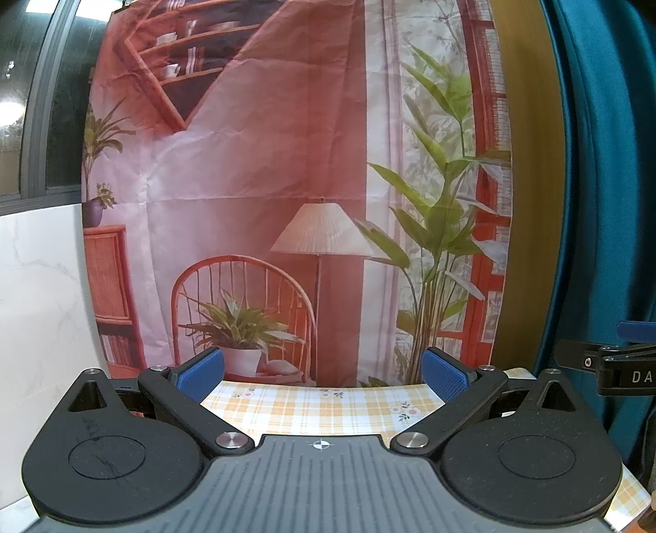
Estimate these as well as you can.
Q1. Is the separation between pixel (75, 193) and the camera under 30 centimetres? Yes or no?
A1. No.

Q2. What's the distance to pixel (212, 306) from the camera position? [cm]
A2. 75.8 centimetres.

Q3. Find the depth of pixel (205, 213). [cm]
A3. 71.0 centimetres.

Q4. the camera and pixel (194, 52) less than 40 centimetres apart? Yes or no?
A4. No.

Q5. Let me know whether pixel (332, 313) is farther from the camera than 30 centimetres. Yes or no?
A5. Yes.

Q6. I'm checking: pixel (187, 57) further than 25 centimetres from the camera? Yes or no?
A6. Yes.

